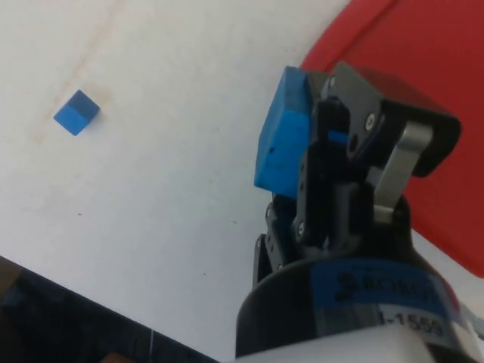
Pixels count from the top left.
Estimate the distance between the camera and the small blue block. [inches] Round it. Answer: 18 inches or so.
Checking: how far is the red tray from my camera right now in inches? Round it. Answer: Around 16 inches.
